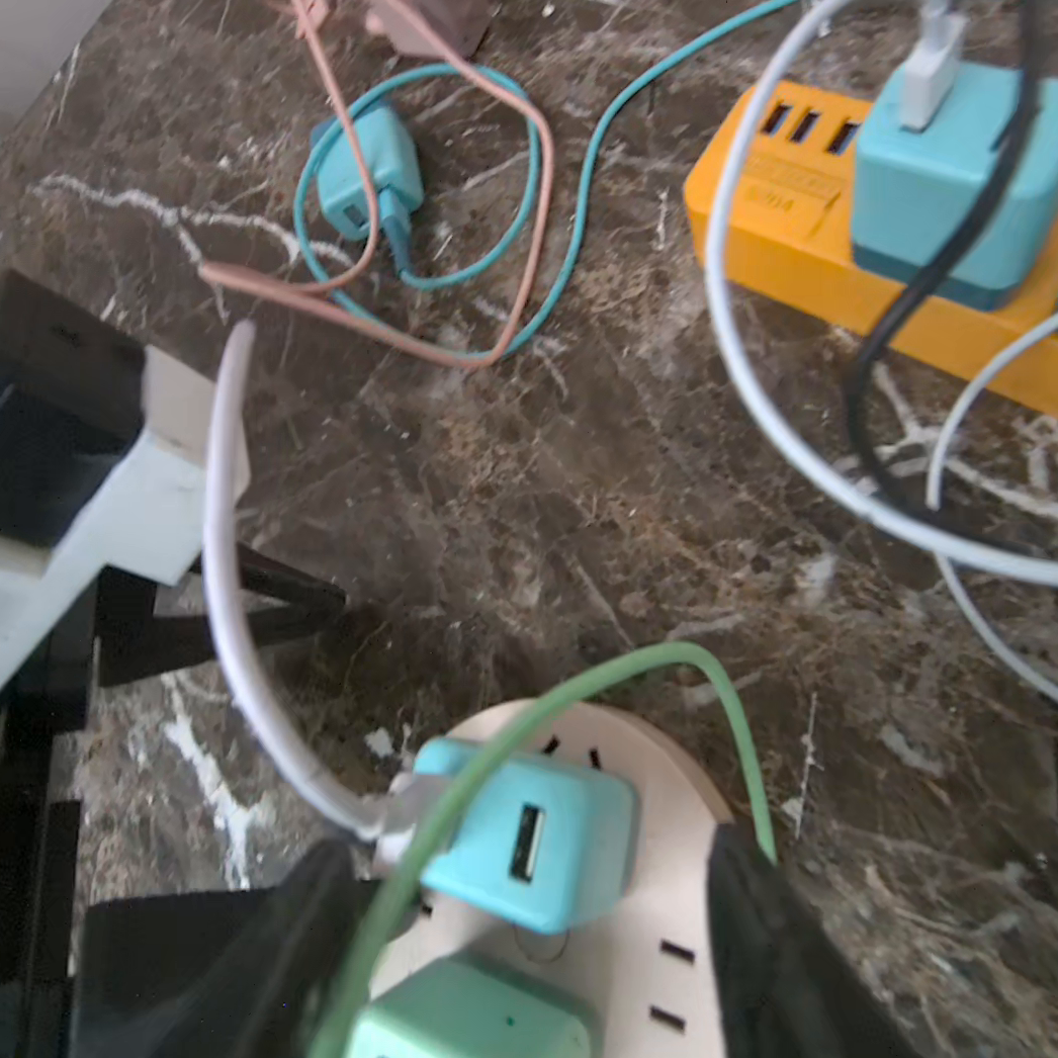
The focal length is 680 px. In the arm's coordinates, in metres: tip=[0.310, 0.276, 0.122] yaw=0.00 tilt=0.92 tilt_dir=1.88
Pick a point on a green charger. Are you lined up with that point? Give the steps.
Green charger: pixel (475, 1033)
Going straight down, the gripper lands at: (619, 834)
Error right in the image ≈ -0.030 m
Error up in the image ≈ -0.034 m
Image right, in the arm's axes = (cos(yaw), sin(yaw)) = (cos(0.00), sin(0.00)) = (1.000, 0.000)
Image up, in the arm's axes = (-sin(yaw), cos(yaw)) = (0.000, 1.000)
Move = error right · image right + error up · image up = -0.030 · (1.000, 0.000) + (-0.034) · (0.000, 1.000) = (-0.030, -0.034) m
Goal = tip + move = (0.310, 0.276) + (-0.030, -0.034) = (0.280, 0.242) m
Distance to move = √((-0.030)² + (-0.034)²) = 0.045 m
Lined up (within 0.02 m)? 0.045 ≥ 0.02, so no
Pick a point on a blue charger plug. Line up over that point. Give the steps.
Blue charger plug: pixel (529, 844)
Going straight down, the gripper lands at: (619, 834)
Error right in the image ≈ -0.014 m
Error up in the image ≈ -0.001 m
Image right, in the arm's axes = (cos(yaw), sin(yaw)) = (cos(0.00), sin(0.00)) = (1.000, 0.000)
Image up, in the arm's axes = (-sin(yaw), cos(yaw)) = (0.000, 1.000)
Move = error right · image right + error up · image up = -0.014 · (1.000, 0.000) + (-0.001) · (0.000, 1.000) = (-0.014, -0.001) m
Goal = tip + move = (0.310, 0.276) + (-0.014, -0.001) = (0.296, 0.275) m
Distance to move = √((-0.014)² + (-0.001)²) = 0.014 m
Lined up to begin with (within 0.02 m)? 0.014 < 0.02, so yes
